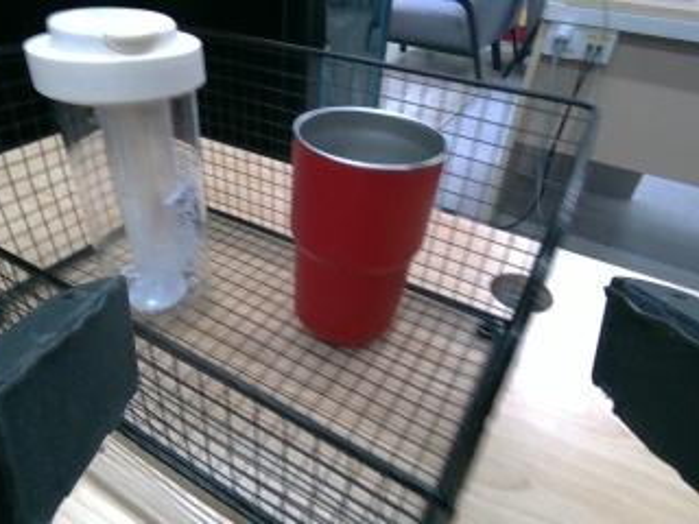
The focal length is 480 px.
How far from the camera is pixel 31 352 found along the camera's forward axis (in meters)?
0.059

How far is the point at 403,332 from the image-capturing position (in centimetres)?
33.2

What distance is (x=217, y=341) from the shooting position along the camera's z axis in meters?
0.306

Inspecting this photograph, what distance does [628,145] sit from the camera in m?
1.400

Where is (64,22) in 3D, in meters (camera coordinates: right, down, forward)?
(-0.134, -0.113, 0.215)

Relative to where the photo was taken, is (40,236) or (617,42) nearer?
(40,236)

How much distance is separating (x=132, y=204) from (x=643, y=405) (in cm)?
24.7

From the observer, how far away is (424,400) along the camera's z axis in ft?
0.946

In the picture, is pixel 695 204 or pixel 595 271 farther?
pixel 695 204

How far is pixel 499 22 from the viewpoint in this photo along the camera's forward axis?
3.244 metres

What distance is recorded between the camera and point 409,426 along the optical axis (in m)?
0.273

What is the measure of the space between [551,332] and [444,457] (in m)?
0.142

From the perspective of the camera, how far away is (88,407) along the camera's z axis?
0.234ft

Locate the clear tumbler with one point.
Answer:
(132, 153)

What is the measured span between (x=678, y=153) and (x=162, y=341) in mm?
1573

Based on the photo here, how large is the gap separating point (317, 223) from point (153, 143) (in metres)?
0.094

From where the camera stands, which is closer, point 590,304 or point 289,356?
point 289,356

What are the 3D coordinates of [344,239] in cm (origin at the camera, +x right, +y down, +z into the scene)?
(-0.3, -1.2, 25.0)

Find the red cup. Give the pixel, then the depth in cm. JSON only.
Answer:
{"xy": [361, 225], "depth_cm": 24.3}
